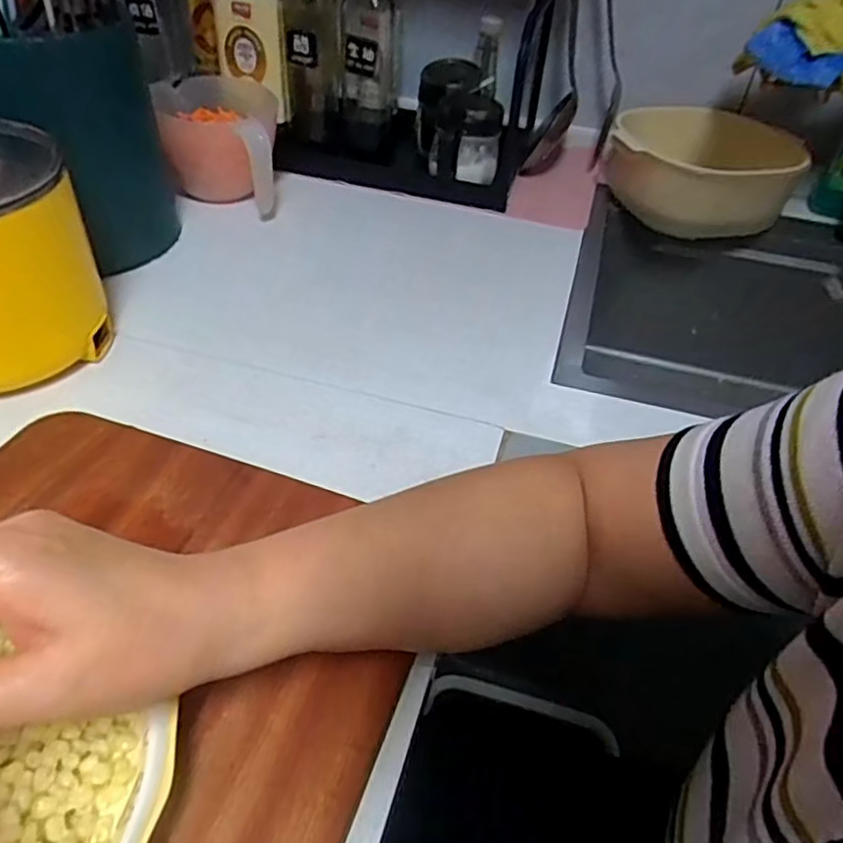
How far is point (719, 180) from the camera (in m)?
0.740
